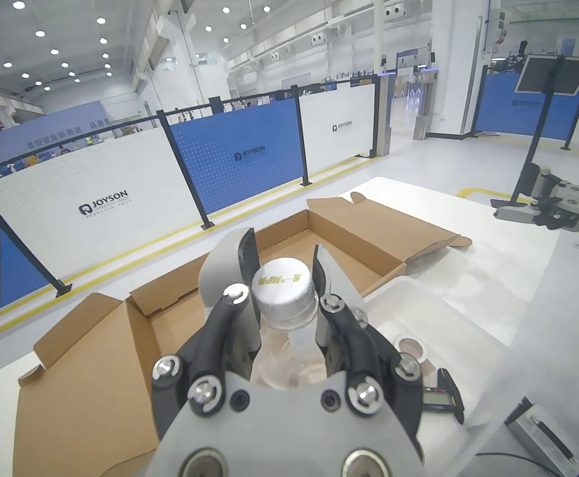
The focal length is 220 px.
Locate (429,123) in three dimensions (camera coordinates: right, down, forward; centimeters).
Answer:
(267.1, -230.5, 384.3)

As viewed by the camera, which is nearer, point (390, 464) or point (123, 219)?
point (390, 464)

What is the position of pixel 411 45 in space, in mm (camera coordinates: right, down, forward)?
(2082, -3348, 3294)

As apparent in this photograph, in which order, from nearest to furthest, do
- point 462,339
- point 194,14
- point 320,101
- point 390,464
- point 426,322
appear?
point 390,464
point 462,339
point 426,322
point 320,101
point 194,14

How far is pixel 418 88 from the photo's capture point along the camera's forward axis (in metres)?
3.508

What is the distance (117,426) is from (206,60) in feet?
15.855

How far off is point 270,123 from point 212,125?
2.214 ft

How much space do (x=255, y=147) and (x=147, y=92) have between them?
226.1 centimetres

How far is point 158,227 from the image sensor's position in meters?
2.262

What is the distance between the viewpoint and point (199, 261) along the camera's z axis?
1.674 ft

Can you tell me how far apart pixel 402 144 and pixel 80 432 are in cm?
476.7

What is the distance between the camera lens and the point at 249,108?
223.9cm

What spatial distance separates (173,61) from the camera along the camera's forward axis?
3250 mm

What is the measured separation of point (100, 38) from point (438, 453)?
5.694 m

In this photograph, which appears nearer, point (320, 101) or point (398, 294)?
point (398, 294)

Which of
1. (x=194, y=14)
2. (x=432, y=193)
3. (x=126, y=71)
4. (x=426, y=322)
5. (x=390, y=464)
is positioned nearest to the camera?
(x=390, y=464)

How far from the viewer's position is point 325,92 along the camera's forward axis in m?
2.630

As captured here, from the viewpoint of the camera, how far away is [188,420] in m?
0.055

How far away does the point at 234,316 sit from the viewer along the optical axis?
0.294 feet

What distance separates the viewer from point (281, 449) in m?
0.049

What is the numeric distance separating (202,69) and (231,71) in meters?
0.434

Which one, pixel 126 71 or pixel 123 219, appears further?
pixel 126 71

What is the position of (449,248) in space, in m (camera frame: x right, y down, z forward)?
(0.403, 0.001, 0.518)
